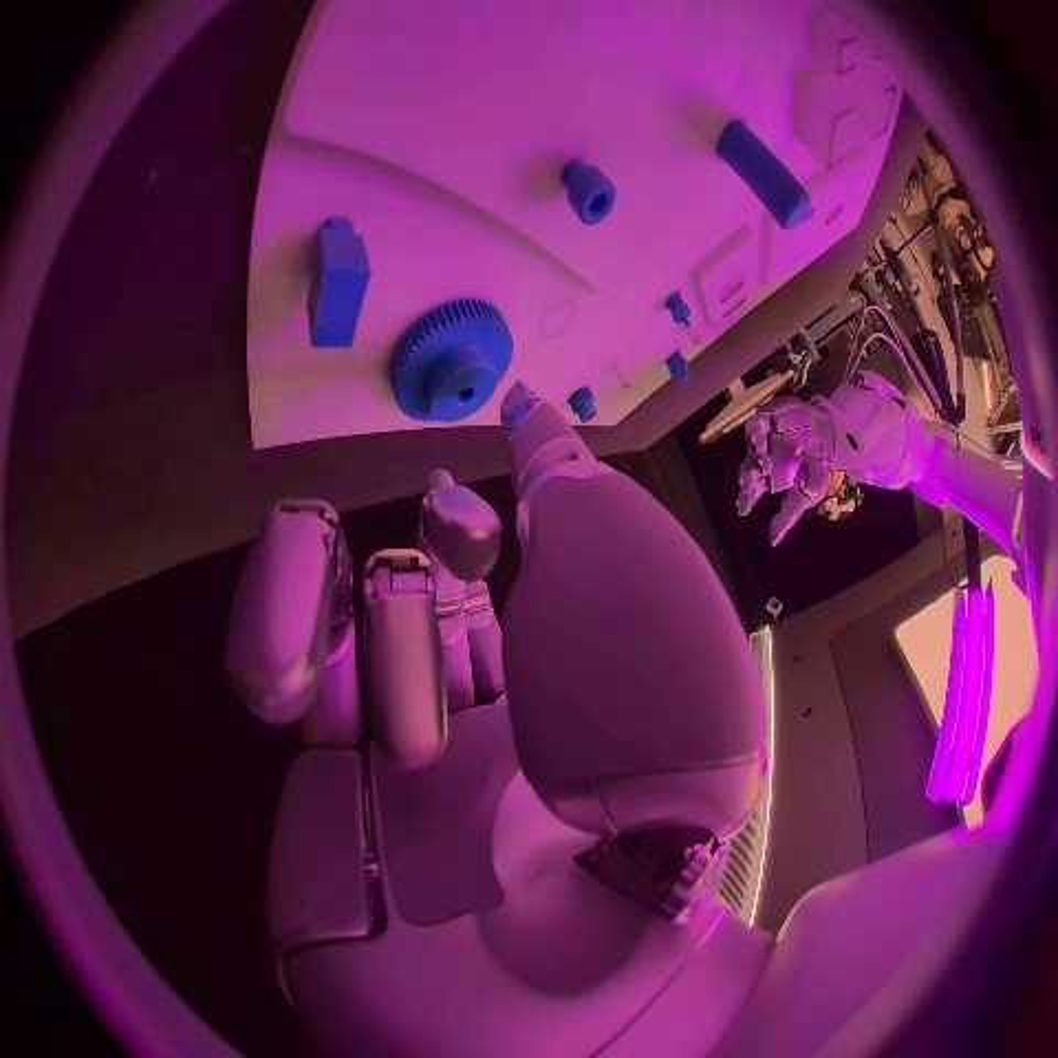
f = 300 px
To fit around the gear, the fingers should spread 0.046 metres.
